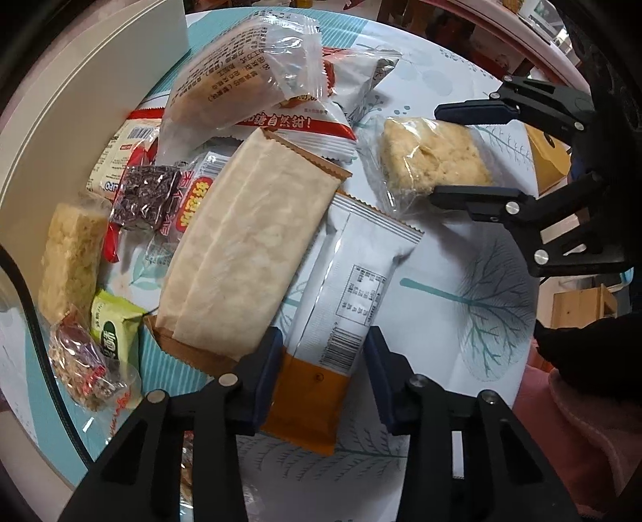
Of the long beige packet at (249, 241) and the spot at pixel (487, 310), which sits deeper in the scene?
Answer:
The spot at pixel (487, 310).
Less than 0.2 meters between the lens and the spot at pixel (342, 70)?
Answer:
Yes.
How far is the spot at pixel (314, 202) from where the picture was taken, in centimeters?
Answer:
About 11.7 centimeters.
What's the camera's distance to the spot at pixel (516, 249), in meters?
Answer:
About 0.146 meters.
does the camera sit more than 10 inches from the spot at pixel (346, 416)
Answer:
No.
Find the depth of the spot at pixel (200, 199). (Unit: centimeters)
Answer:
About 11.4 centimeters.
